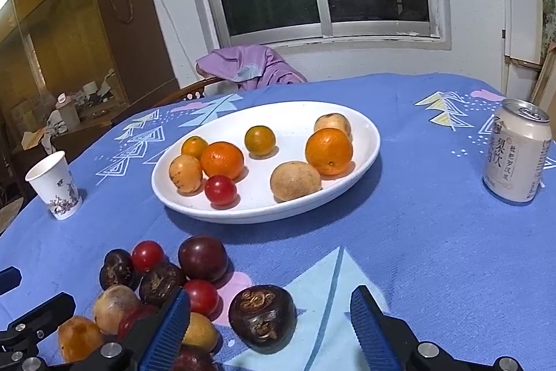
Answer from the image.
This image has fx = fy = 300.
the dark brown fruit @ (263, 313) how wide
(in cm)
Answer:
4.3
Tell me the distance between the camera and the dark brown fruit @ (263, 313). (in cm)
Answer:
17.5
What distance is the drink can from the camera at? (in cm)
Answer:
18.6
